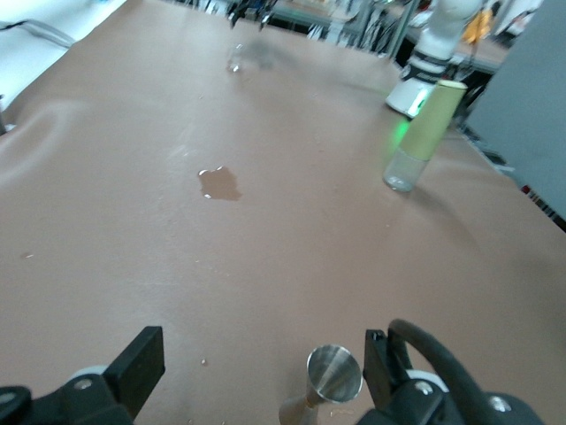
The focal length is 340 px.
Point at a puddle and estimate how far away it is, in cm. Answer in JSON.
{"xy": [219, 184], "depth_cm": 62.1}
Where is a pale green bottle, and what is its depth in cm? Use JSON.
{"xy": [424, 133], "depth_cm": 67.5}
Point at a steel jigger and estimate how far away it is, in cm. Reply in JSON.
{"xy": [332, 376], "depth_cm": 30.1}
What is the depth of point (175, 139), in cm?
69.3
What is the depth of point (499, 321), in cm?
53.9
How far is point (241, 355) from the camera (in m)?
0.397
